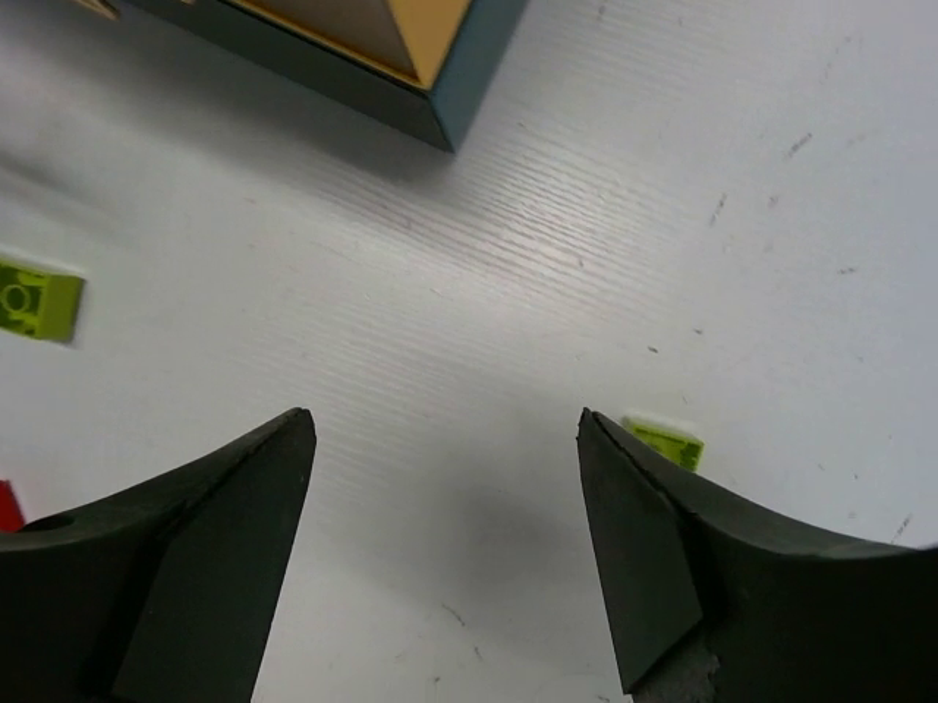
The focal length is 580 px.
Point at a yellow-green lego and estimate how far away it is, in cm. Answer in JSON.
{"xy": [40, 299], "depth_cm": 27.1}
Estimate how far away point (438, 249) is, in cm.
26.8
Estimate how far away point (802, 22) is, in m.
0.247
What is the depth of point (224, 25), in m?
0.218
